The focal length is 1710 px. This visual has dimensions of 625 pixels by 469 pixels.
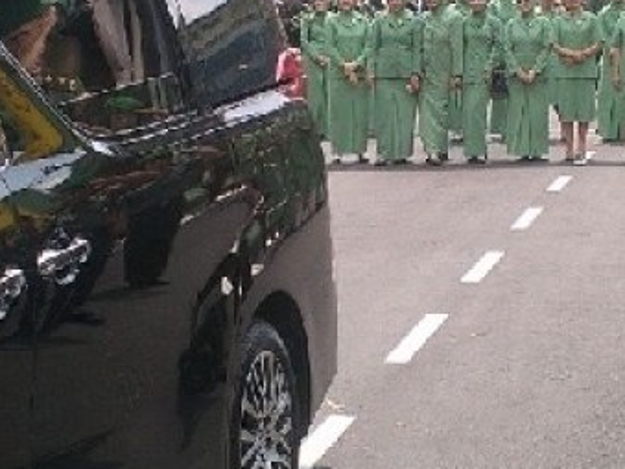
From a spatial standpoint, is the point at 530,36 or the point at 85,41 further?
the point at 530,36

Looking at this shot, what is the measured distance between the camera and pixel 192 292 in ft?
15.5

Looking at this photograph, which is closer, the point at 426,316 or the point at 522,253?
the point at 426,316

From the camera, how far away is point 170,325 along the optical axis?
453 centimetres

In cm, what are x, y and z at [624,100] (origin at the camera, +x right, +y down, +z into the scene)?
(350, -150, 1906)

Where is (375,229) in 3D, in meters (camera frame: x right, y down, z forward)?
(0.50, -0.04, 13.57)

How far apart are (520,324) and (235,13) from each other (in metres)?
4.17

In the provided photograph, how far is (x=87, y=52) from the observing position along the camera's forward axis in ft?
15.5

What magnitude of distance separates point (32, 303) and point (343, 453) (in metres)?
3.20

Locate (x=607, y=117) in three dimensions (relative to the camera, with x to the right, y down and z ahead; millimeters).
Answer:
(3419, -1357, 19693)

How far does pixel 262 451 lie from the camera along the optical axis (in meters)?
5.47

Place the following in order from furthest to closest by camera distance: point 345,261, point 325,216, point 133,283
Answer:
point 345,261 → point 325,216 → point 133,283

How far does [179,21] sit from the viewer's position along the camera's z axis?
5.17m

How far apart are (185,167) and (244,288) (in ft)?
1.86

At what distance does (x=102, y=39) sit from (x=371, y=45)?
595 inches

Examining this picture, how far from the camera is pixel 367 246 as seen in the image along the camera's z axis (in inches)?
496

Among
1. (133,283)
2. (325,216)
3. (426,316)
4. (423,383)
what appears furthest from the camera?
(426,316)

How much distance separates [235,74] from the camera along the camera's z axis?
18.1ft

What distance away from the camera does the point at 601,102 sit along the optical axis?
1971 cm

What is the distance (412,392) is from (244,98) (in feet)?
8.63

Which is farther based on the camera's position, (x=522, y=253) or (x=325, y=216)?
(x=522, y=253)

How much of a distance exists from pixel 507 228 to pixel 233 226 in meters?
8.48

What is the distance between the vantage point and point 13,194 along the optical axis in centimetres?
381
